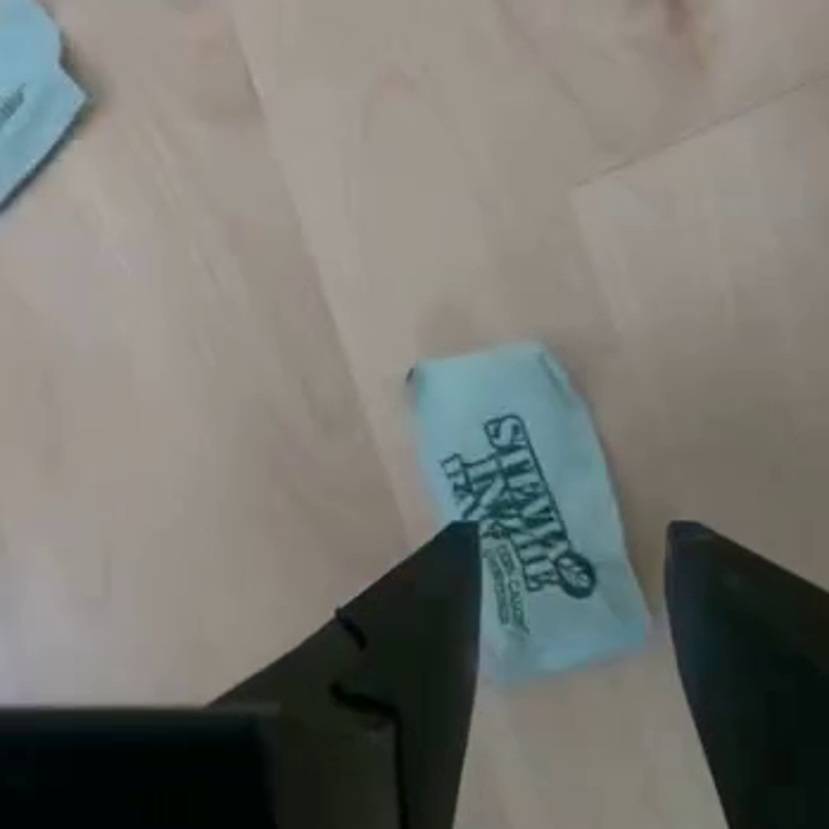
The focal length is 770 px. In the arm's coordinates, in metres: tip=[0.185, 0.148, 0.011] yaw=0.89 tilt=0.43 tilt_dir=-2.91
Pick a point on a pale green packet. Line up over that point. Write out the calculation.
Pale green packet: at (533, 516)
Spot straight below the gripper: (602, 519)
Gap right in the picture ≈ -0.011 m
Gap up in the picture ≈ 0.000 m
Picture right, in the arm's axes = (cos(yaw), sin(yaw)) = (cos(0.89), sin(0.89)) = (0.629, 0.777)
Picture up, in the arm's axes = (-sin(yaw), cos(yaw)) = (-0.777, 0.629)
Move = gap right × picture right + gap up × picture up = -0.011 × (0.629, 0.777) + 0.000 × (-0.777, 0.629) = (-0.007, -0.009) m
Target = tip + move = (0.185, 0.148) + (-0.007, -0.009) = (0.178, 0.139) m
Distance to move = √((-0.007)² + (-0.009)²) = 0.011 m
Lined up before moving (within 0.02 m)? 0.011 < 0.02, so yes
